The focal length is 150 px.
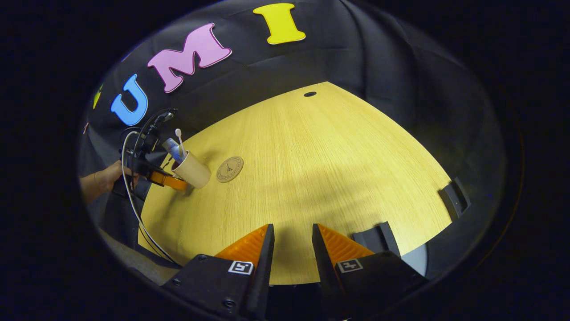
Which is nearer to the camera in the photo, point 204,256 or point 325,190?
point 204,256

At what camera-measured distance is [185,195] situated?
353mm

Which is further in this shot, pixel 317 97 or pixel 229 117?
pixel 229 117

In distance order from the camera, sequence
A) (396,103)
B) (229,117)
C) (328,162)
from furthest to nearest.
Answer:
(229,117) > (396,103) > (328,162)

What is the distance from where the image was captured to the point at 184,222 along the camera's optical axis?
0.909ft

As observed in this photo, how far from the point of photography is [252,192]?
26.9 centimetres

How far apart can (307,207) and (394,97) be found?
554mm

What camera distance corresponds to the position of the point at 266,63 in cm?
45.7

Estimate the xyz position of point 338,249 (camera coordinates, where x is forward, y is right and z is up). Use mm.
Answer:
(87, 40, -75)

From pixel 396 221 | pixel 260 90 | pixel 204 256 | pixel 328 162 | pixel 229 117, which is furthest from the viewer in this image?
pixel 229 117

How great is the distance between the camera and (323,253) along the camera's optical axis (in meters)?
0.087

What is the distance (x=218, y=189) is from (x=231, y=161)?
0.098 m

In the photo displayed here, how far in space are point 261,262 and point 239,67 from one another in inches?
26.61

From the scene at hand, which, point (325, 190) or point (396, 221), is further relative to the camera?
point (325, 190)

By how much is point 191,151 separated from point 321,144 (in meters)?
0.556

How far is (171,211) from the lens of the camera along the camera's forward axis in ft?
1.098

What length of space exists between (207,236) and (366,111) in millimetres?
497

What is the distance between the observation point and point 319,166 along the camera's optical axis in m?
0.250

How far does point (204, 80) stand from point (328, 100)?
1.730 feet

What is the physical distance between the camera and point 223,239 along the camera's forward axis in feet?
0.697

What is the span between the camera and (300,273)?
135 millimetres

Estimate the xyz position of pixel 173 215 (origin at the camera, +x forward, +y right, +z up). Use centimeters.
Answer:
(31.7, -35.2, -17.9)

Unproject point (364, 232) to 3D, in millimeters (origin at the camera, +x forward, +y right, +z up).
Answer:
(140, 97, -95)
